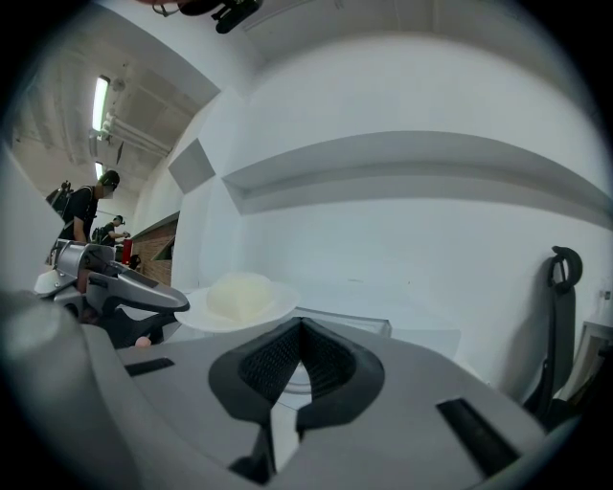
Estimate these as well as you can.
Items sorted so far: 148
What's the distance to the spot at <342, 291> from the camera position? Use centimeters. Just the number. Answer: 46.6
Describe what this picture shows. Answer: A fisheye view over a grey and black gripper shows a round white item with something pale yellow on it, in front of white walls with a shelf, while people in dark clothes and caps stand in the background at left.
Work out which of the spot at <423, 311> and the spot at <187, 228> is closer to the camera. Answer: spot at <423, 311>
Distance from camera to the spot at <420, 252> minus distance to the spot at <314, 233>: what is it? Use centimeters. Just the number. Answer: -15.5
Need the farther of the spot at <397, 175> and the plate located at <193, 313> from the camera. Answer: spot at <397, 175>
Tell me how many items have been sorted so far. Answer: So far, 148 items have been sorted.
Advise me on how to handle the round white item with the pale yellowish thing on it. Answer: Hold it level by its rim and move it slowly so that what's on top doesn't slide off.
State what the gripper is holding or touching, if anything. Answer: Nothing that can be seen
